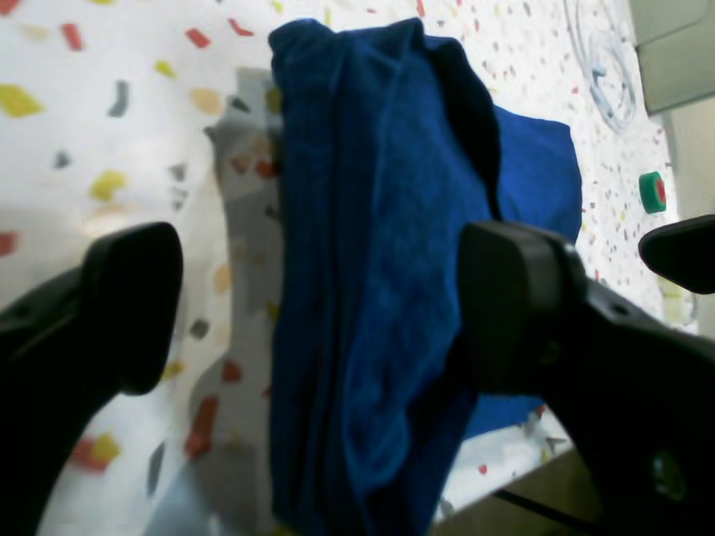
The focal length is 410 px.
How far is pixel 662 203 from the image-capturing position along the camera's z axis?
0.59m

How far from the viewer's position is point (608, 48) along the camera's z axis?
546 mm

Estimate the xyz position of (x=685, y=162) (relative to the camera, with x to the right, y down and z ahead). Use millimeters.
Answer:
(569, -184, 746)

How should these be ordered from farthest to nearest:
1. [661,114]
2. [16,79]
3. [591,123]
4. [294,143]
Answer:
[661,114] → [591,123] → [294,143] → [16,79]

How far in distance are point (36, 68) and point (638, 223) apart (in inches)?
24.75

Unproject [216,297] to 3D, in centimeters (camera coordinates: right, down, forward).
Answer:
(-5.5, 1.1, 15.4)

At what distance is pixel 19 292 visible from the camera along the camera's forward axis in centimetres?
11.1

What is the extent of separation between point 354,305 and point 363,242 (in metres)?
0.02

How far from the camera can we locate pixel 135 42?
0.15 m

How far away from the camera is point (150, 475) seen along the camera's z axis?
0.418 feet

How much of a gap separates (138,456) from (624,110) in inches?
26.26

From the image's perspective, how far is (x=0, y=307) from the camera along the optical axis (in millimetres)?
107

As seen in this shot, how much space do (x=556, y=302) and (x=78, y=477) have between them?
13.7 cm

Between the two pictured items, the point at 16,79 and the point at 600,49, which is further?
the point at 600,49

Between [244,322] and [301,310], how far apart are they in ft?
0.08

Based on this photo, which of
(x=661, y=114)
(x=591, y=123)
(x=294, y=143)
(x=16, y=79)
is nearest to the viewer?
(x=16, y=79)

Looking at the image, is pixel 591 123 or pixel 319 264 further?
pixel 591 123

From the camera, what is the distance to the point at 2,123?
11.5 centimetres

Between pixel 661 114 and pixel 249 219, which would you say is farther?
pixel 661 114

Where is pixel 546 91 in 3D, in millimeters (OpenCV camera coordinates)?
(181, -170, 407)

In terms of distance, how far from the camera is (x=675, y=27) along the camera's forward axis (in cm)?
62.4

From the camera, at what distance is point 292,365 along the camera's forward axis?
15.5 centimetres

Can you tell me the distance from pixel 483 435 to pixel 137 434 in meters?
0.20
